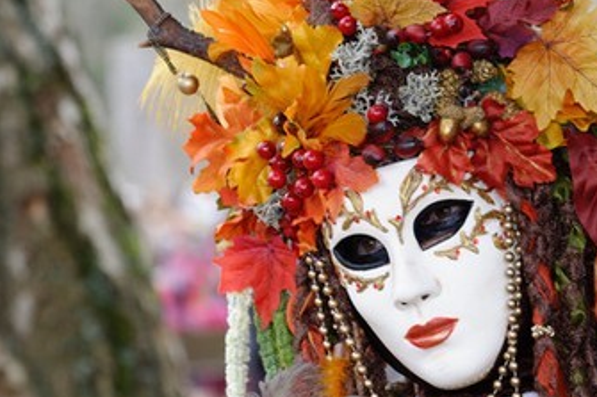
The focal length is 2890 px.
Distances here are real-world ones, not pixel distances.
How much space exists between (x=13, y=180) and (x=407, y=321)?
426cm

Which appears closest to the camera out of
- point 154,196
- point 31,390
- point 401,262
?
point 401,262

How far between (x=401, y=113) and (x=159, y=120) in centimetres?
70

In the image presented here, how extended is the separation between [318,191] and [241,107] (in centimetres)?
21

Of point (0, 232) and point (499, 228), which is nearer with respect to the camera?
point (499, 228)

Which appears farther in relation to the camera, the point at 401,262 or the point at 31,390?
the point at 31,390

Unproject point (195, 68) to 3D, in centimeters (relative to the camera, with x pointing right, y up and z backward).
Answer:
(-17, 21, -473)

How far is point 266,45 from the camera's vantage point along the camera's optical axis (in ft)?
14.1

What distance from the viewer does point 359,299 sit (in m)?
4.37

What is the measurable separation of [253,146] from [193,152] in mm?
196

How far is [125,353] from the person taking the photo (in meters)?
8.48

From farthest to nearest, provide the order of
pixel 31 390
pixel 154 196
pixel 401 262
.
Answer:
pixel 154 196
pixel 31 390
pixel 401 262

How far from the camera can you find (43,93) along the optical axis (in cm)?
856

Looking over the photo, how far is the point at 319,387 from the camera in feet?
13.8

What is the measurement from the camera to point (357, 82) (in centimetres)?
423

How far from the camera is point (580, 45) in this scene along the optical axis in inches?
168

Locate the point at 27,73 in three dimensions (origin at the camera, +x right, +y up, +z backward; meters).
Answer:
(-0.79, 0.37, -8.52)

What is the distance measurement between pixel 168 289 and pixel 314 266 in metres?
17.1

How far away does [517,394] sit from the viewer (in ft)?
14.4

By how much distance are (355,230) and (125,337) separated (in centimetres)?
426

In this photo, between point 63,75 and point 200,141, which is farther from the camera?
point 63,75

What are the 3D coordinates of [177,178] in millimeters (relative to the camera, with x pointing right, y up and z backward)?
(-1606, 260, -38419)

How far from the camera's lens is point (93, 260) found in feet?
27.9
